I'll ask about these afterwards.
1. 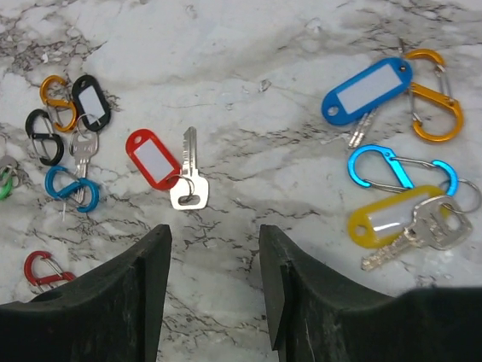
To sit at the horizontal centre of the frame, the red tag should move right.
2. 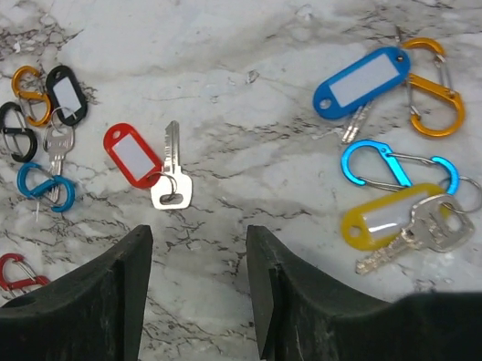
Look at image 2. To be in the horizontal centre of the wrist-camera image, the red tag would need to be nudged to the right.
